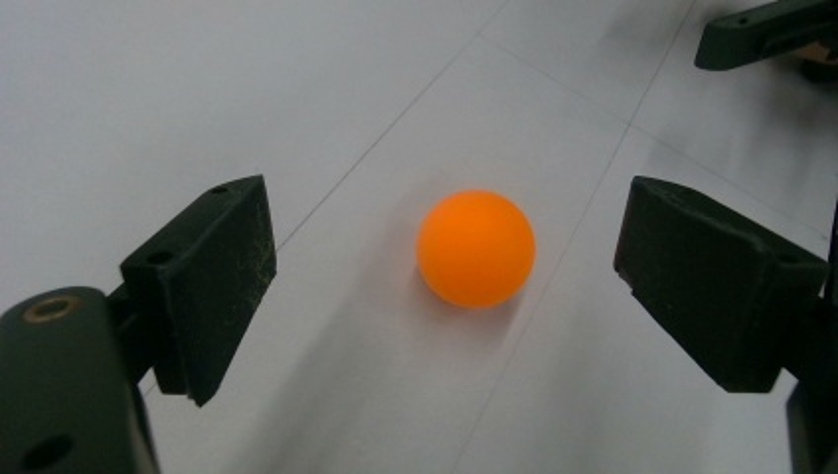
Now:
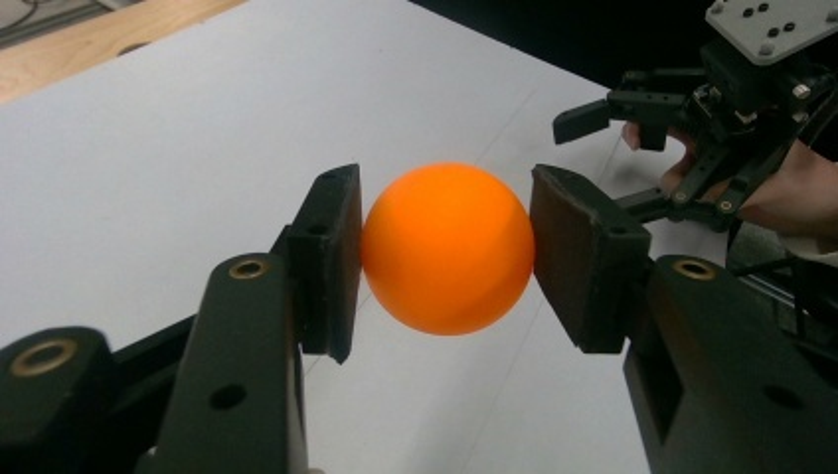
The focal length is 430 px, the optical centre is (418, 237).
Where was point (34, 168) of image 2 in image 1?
out of view
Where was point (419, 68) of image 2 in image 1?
out of view
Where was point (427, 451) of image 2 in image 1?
[449, 358]
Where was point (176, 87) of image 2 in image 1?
out of view
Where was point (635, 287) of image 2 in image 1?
on the gripper
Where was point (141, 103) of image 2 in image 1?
out of view
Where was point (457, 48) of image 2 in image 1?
out of view
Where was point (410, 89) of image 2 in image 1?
out of view
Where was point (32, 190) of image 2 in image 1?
out of view
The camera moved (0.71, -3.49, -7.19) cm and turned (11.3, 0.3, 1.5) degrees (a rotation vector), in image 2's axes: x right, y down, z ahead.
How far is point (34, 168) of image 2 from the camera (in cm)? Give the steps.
Match in image 1: out of view, so can't triangulate
Depth by eye ≈ 27.6 cm
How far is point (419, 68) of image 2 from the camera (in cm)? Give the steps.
Match in image 1: out of view, so can't triangulate
Depth by eye ≈ 42.3 cm
